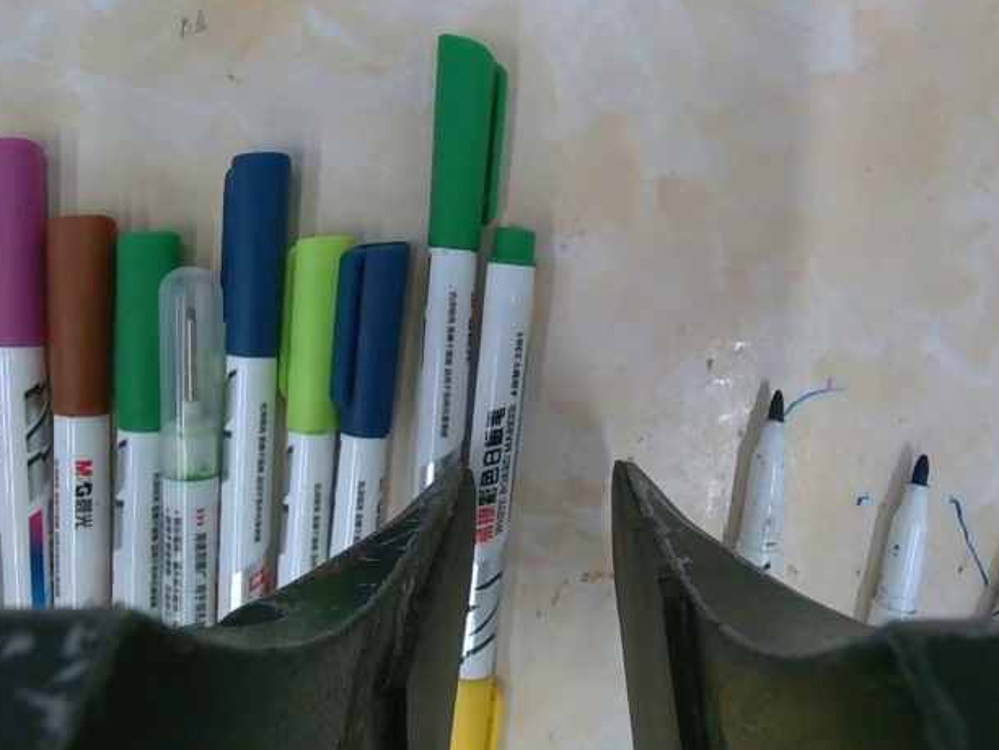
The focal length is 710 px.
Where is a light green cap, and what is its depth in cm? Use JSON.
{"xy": [315, 253], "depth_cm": 14.3}
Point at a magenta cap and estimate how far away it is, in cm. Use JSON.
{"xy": [7, 158], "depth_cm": 13.9}
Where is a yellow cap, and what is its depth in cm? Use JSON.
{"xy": [478, 713], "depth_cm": 16.1}
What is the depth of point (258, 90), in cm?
14.8
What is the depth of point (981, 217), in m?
0.16
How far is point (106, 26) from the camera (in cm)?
14.5
